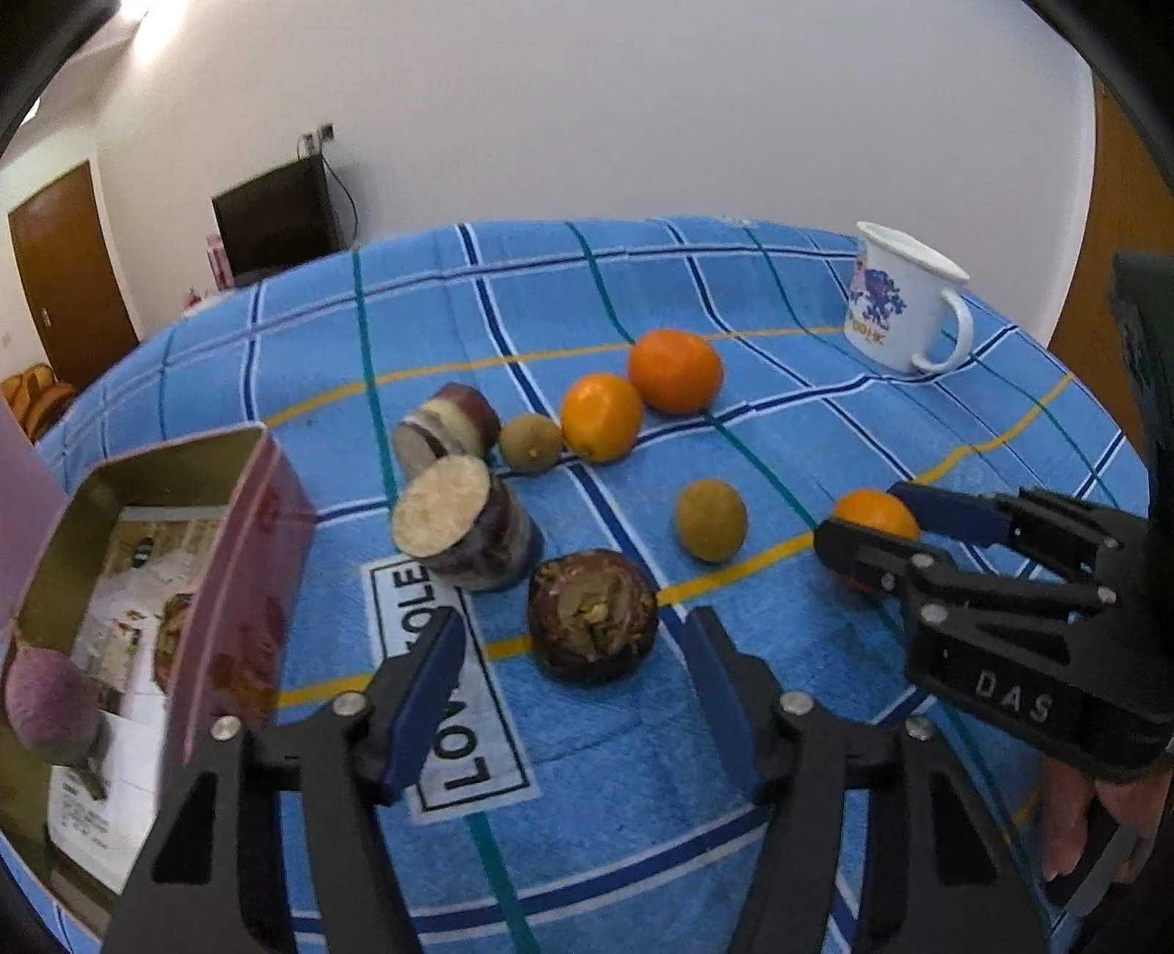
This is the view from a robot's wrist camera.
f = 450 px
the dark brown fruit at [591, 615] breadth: 3.6 cm
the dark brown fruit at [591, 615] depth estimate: 11.4 cm
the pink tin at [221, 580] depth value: 10.1 cm
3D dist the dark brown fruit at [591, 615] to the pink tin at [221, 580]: 11.0 cm
